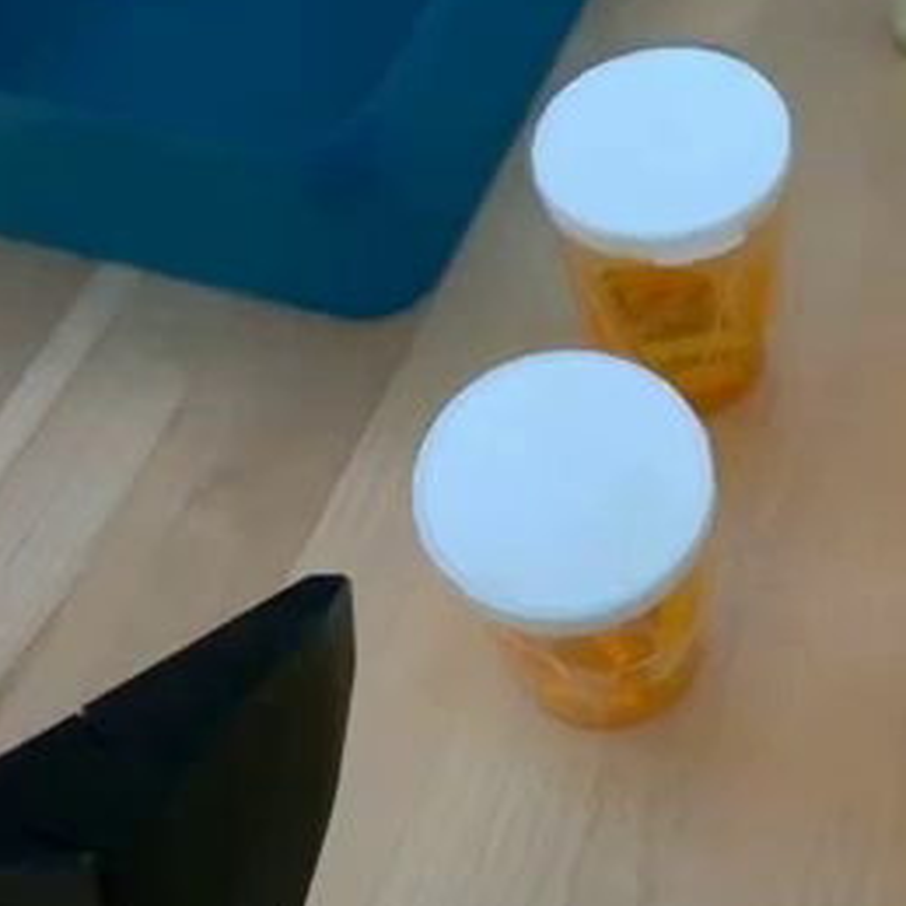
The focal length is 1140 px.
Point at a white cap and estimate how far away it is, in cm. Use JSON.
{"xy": [659, 138], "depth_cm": 20.0}
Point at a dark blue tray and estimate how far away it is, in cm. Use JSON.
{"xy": [155, 40], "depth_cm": 34.3}
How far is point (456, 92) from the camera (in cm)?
24.8
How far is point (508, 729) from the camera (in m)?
0.22
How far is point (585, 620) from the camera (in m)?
0.16
